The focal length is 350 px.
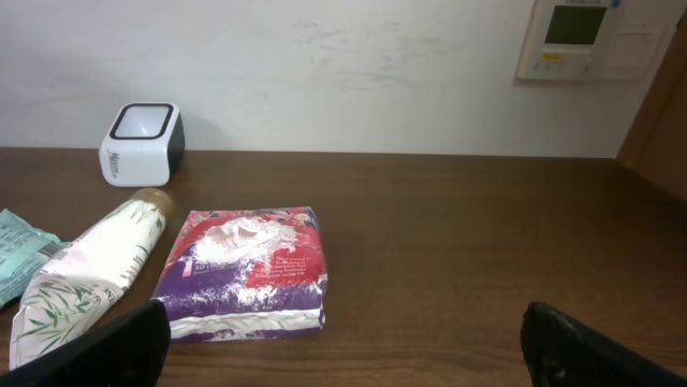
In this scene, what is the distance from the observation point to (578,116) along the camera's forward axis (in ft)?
2.038

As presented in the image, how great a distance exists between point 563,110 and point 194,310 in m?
0.660

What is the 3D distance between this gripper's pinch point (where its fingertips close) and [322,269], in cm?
19.3

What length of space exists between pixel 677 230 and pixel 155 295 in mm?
618

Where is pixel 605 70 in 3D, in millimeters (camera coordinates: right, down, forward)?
(445, -204, 578)

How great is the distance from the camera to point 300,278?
26.9 cm

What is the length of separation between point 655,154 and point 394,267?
56.3cm

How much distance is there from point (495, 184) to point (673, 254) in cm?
22.3

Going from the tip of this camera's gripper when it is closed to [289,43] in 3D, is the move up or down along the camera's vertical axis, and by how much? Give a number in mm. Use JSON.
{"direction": "up", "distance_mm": 265}

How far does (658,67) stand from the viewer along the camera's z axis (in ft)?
1.911

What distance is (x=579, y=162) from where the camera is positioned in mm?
644

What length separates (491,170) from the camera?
59.7 cm

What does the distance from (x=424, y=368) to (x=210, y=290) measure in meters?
0.174

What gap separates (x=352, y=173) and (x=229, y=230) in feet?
0.938

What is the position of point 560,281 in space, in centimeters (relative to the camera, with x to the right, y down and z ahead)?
(23.1, 9.3, 36.2)

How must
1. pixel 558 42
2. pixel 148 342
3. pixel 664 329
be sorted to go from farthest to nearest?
pixel 558 42 > pixel 664 329 > pixel 148 342

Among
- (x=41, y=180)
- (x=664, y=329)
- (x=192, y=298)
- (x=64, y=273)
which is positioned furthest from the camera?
(x=41, y=180)

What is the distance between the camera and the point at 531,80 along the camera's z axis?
1.915ft

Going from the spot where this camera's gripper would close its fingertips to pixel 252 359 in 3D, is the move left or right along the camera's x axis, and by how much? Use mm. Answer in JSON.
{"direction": "left", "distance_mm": 68}

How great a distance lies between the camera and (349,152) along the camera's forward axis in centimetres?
63.6

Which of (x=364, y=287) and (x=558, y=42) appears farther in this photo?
(x=558, y=42)

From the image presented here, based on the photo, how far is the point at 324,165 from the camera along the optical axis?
586 mm

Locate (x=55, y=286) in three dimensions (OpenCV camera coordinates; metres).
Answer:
(-0.213, 0.070, 0.257)

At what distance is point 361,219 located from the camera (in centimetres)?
44.5

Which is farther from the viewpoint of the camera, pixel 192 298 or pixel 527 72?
pixel 527 72

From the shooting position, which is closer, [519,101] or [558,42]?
[558,42]

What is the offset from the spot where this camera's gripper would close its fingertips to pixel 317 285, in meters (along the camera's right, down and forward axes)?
(-0.018, 0.037, 0.175)
